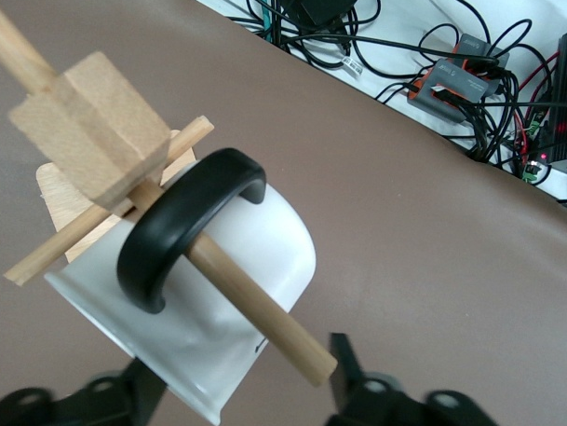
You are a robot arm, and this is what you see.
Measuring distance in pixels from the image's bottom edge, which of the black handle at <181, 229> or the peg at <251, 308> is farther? the black handle
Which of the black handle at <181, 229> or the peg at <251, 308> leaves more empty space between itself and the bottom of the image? the black handle
